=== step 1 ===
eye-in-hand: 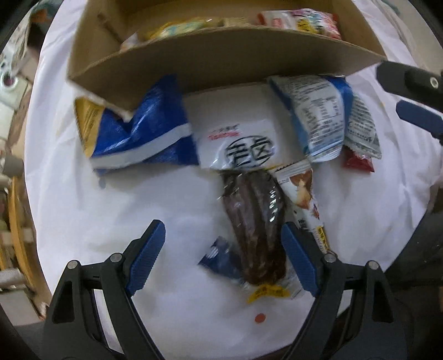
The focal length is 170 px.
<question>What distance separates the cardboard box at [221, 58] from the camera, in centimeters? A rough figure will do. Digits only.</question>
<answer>10</answer>
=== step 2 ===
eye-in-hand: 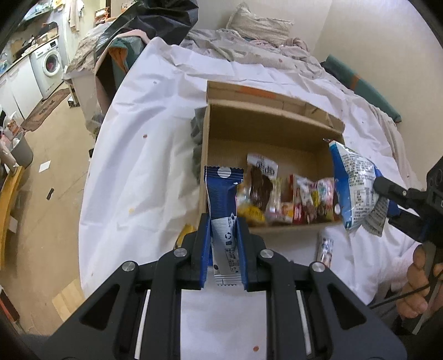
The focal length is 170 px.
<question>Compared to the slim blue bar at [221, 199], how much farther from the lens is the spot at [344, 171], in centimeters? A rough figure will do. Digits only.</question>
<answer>5</answer>
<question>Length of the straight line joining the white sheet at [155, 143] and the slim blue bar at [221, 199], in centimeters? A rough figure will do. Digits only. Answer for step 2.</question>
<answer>28</answer>
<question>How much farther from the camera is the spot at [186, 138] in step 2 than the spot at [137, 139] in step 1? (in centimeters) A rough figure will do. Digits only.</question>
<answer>27</answer>
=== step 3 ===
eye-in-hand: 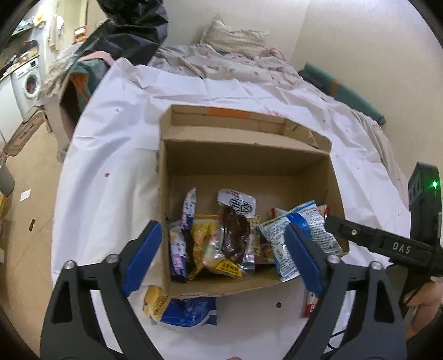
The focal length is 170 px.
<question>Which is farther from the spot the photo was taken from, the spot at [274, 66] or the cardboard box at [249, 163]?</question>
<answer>spot at [274, 66]</answer>
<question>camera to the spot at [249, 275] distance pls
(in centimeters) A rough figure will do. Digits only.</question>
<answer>19</answer>
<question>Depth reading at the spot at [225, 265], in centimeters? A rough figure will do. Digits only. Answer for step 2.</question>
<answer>11</answer>
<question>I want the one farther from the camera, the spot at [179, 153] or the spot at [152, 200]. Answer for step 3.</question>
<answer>spot at [152, 200]</answer>
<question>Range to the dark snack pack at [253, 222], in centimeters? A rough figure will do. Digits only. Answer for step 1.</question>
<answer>11</answer>
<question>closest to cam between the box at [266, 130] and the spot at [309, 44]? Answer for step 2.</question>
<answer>box at [266, 130]</answer>
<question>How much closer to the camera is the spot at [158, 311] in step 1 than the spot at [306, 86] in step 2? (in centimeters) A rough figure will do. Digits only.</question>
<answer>57</answer>
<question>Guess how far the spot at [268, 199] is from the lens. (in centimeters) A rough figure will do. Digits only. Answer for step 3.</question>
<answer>31</answer>
